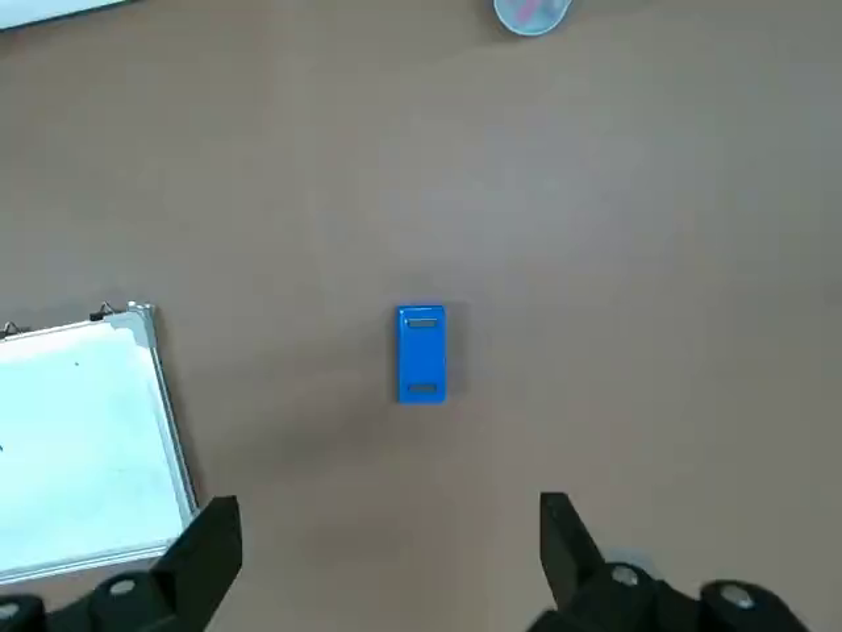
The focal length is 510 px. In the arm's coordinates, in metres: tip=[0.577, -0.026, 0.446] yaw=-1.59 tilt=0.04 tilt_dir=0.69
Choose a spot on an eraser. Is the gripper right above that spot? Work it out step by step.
Eraser: at (421, 352)
Spot straight below the gripper: (426, 337)
Gap right in the image ≈ -0.006 m
Gap up in the image ≈ -0.016 m
Image right, in the arm's axes = (cos(yaw), sin(yaw)) = (cos(-1.59), sin(-1.59)) = (-0.019, -1.000)
Image up, in the arm's axes = (-sin(yaw), cos(yaw)) = (1.000, -0.019)
Move = gap right × image right + gap up × image up = -0.006 × (-0.019, -1.000) + (-0.016) × (1.000, -0.019) = (-0.016, 0.006) m
Target = tip + move = (0.577, -0.026) + (-0.016, 0.006) = (0.561, -0.020) m
Distance to move = √((-0.016)² + 0.006²) = 0.017 m
Lined up (within 0.02 m)? 0.017 < 0.02, so yes
